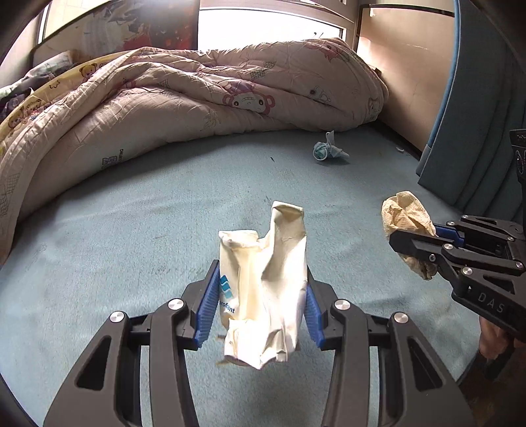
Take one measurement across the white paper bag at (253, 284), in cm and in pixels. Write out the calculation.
True span ≈ 4.1 cm
Edges: (220, 285), (306, 284)
Span in the image = √((306 - 220)² + (285 - 284)²) = 86 px
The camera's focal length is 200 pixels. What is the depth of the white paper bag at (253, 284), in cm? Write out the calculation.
Distance from the camera = focal length × true span / span in the image = 200 × 4.1 / 86 = 9.5 cm
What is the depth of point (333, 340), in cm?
6.3
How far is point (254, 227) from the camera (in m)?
0.22
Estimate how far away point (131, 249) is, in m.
0.18
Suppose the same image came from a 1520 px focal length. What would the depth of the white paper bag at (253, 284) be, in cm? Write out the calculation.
Distance from the camera = focal length × true span / span in the image = 1520 × 4.1 / 86 = 72.5 cm
